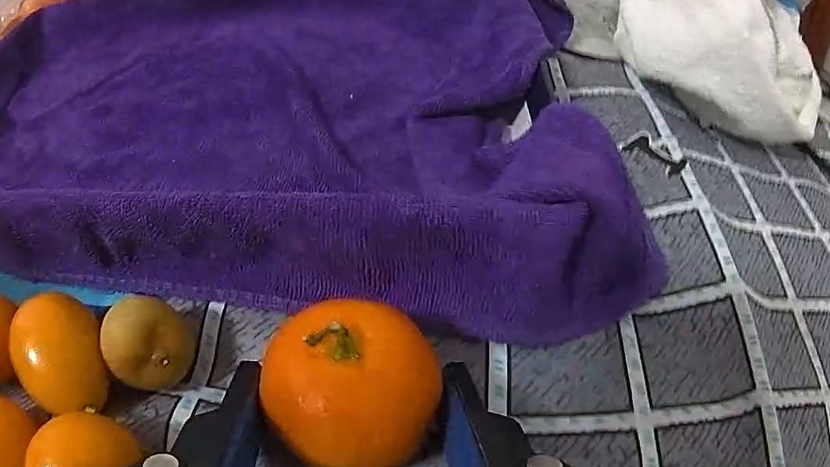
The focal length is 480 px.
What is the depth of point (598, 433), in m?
0.108
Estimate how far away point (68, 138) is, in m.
0.206
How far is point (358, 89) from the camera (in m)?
0.205
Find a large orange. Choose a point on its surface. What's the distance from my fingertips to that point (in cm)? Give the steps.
Where the fingertips would meet: at (356, 385), depth ≈ 12.9 cm
Large orange: at (351, 398), depth ≈ 9.1 cm
Forward = object depth - fingertip depth = 9.1 - 12.9 = -3.8 cm
Right of the fingertips ≈ -0.1 cm
Down from the fingertips ≈ -0.8 cm
Total distance = sqrt(forward^2 + right^2 + down^2) = sqrt((-3.8)^2 + (-0.1)^2 + (-0.8)^2) = 3.9 cm
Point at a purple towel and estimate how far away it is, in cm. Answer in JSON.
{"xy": [265, 129], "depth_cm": 19.2}
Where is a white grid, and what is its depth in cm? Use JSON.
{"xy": [693, 331], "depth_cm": 12.1}
